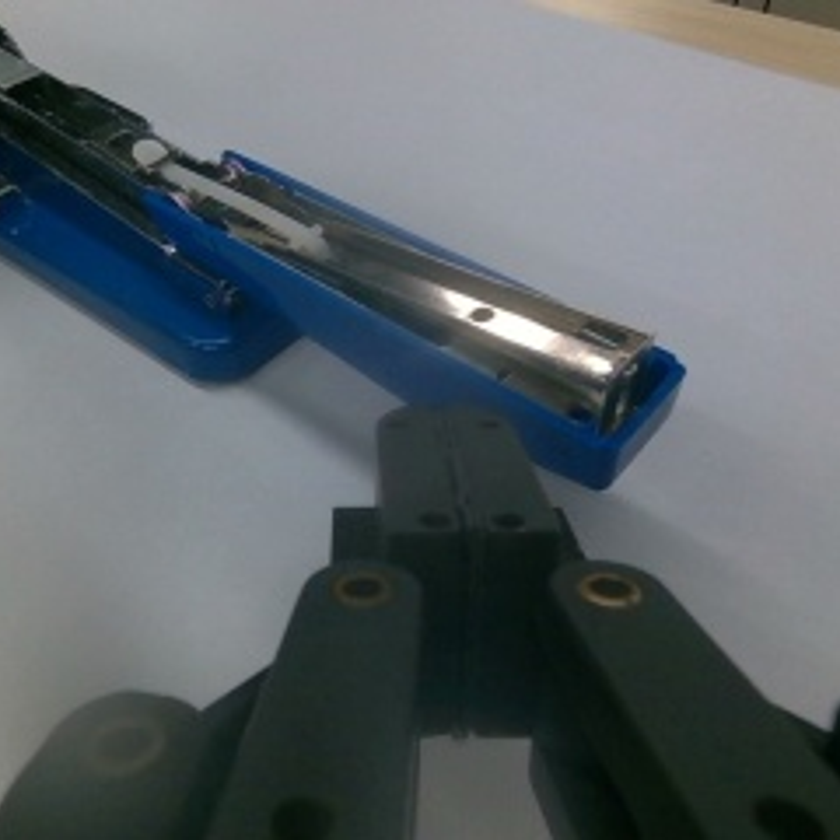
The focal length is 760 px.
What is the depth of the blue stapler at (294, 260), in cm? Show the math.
Actual size ≈ 4.2 cm
Opposite edges: (241, 375), (325, 197)
Apparent size = √((325 − 241)² + (375 − 197)²) = 197 px
Depth = focal length × actual size / apparent size = 760 × 4.2 / 197 = 16.2 cm
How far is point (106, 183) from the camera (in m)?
0.181
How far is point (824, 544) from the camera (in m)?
0.137
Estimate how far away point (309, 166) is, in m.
0.228
